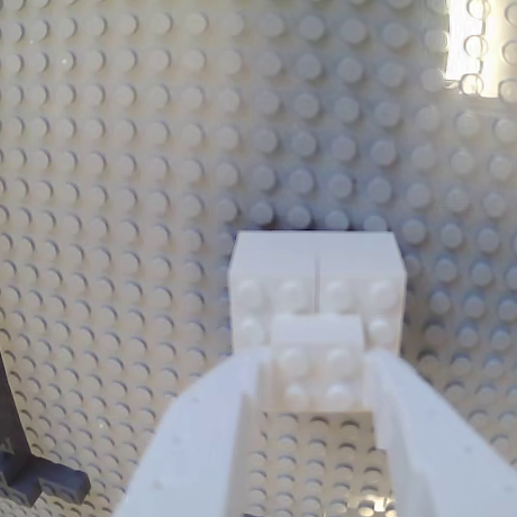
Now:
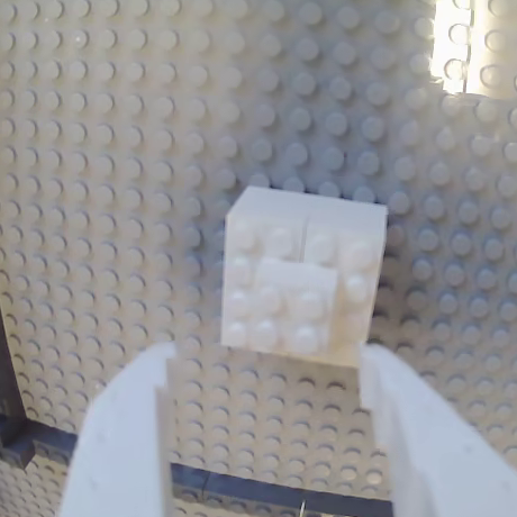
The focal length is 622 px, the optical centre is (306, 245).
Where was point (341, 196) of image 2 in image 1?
[350, 227]
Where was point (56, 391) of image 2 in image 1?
[60, 429]
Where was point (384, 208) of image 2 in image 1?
[396, 237]
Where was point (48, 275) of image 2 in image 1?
[45, 312]
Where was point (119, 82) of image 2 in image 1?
[109, 107]
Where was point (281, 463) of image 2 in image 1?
[295, 501]
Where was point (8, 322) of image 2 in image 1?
[7, 358]
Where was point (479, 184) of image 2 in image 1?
[500, 210]
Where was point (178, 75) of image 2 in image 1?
[171, 99]
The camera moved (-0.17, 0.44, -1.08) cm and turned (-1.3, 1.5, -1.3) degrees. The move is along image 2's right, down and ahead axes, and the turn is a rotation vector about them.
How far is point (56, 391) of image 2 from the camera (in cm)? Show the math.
Match in image 1: (60, 429)
Lens distortion: too large to triangulate
Depth ≈ 18.8 cm
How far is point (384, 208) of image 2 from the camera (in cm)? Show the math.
Match in image 1: (396, 237)
Lens distortion: small
Corrected for the turn = (396, 237) rotated by (1.3, -1.5, 1.3) degrees = (380, 225)
Parallax in y = 225 - 208 = 17 px
Pixels from centre = 225 - 245 = -20 px
Depth = (focal length · move down - pixels from centre · move ahead) / parallax = (622 · 0.44 - (-20) · (-1.08)) / 17 = (273.68 - 21.6) / 17 = 252.08 / 17 = 14.8 cm
